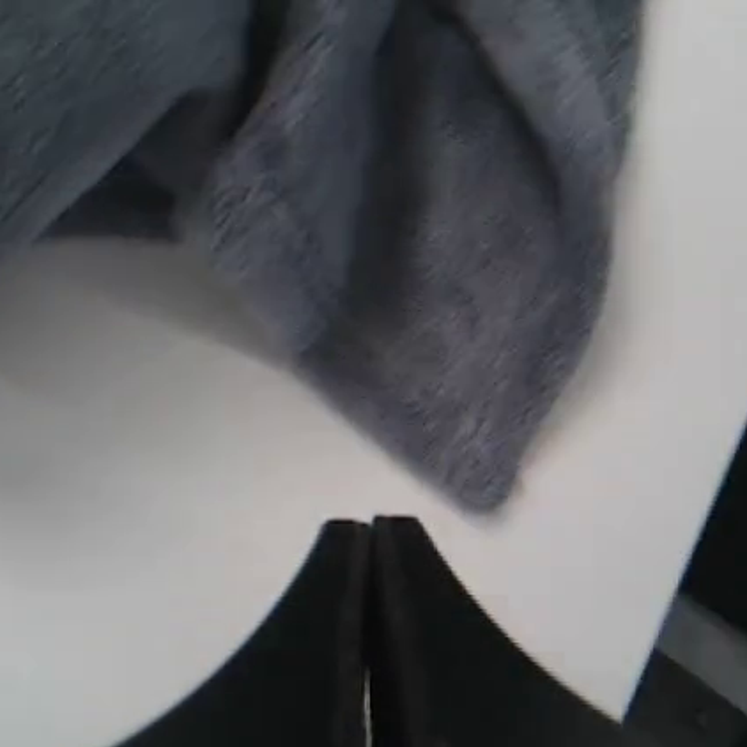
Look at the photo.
To touch the towel at (385,213), the robot must shift its gripper 0.4 centimeters right, 3.2 centimeters up and 14.4 centimeters forward.
